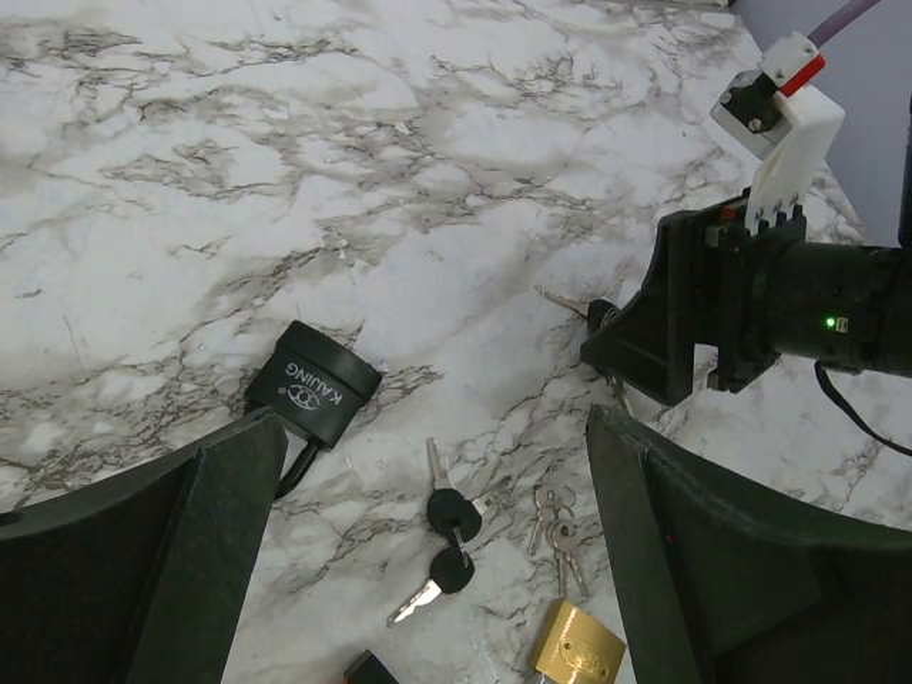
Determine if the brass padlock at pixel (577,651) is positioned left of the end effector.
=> no
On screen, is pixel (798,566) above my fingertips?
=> no
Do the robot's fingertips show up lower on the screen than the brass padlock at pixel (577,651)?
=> no
